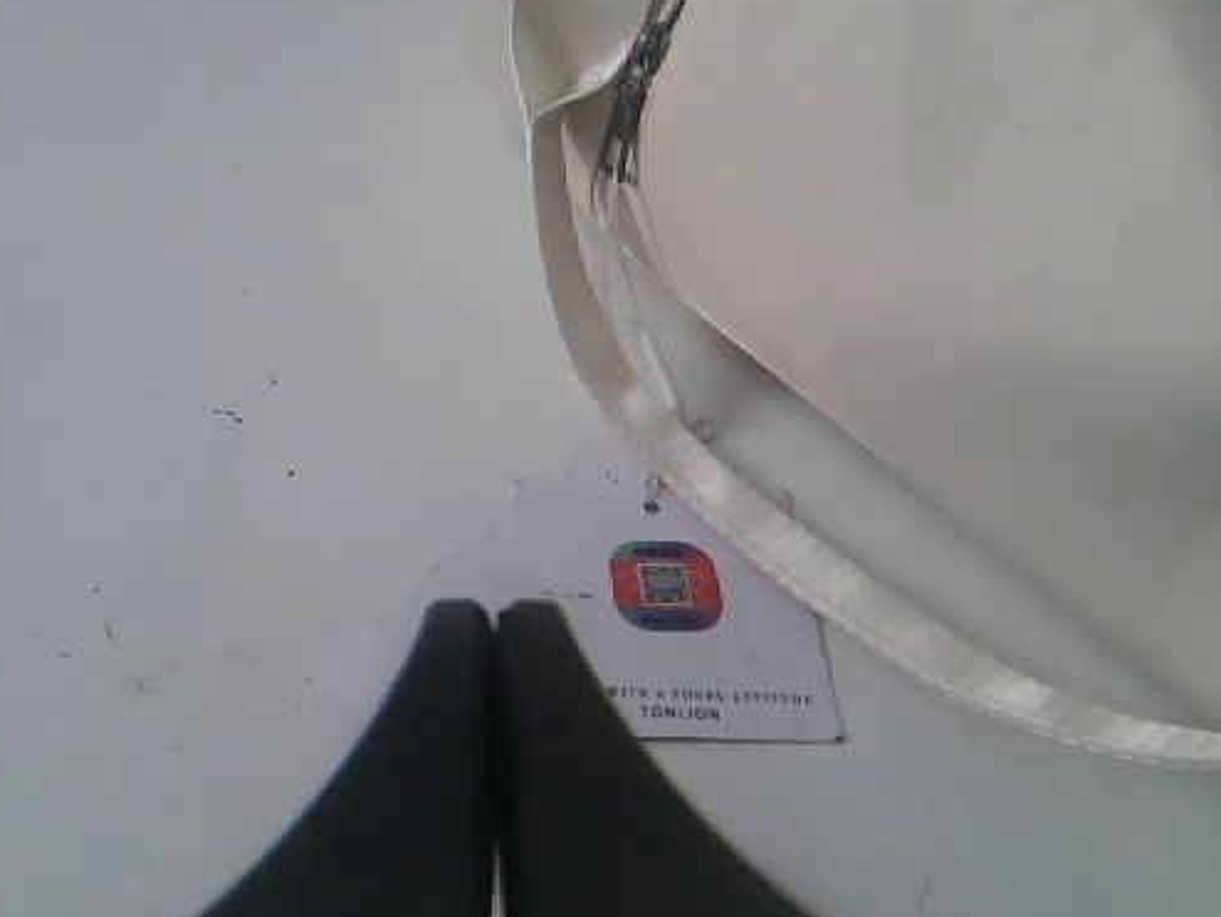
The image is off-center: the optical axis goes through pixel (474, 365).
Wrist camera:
- so where's the coloured logo relative to the camera? x, y, z please, in m, axes x right, y down, z forward.
= (0.044, 0.051, 0.288)
